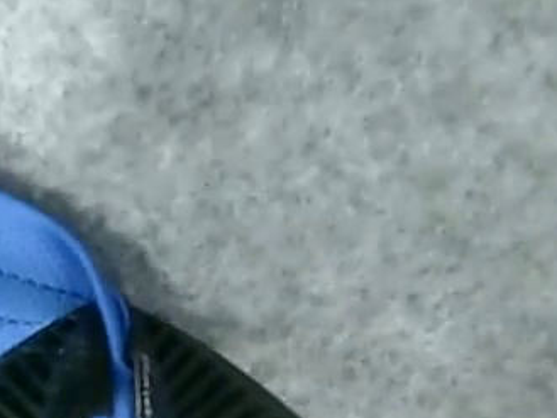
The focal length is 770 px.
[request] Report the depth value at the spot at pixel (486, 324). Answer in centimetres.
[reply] Roughly 12.4 centimetres
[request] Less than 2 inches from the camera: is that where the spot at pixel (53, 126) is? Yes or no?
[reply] No
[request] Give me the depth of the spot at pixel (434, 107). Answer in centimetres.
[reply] Roughly 11.0 centimetres
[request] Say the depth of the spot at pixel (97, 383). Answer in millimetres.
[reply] Roughly 115 millimetres
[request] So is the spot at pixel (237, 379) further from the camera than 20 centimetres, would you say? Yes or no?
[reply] No
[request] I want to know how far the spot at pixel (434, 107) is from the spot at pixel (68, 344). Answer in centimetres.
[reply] Roughly 6.2 centimetres
